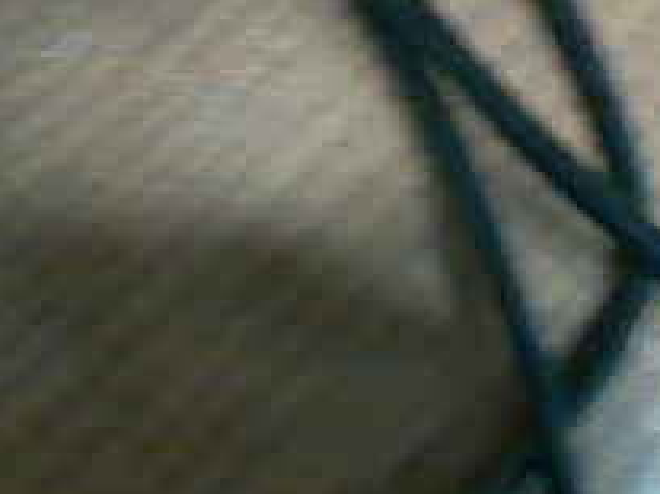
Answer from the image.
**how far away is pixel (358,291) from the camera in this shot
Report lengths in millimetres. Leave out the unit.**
125

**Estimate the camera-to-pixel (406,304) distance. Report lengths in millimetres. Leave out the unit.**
125

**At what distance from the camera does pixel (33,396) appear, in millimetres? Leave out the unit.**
119

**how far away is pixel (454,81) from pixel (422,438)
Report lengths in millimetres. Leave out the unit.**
44

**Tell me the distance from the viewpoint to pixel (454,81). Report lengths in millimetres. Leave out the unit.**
127

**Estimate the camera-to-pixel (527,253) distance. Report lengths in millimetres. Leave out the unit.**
128

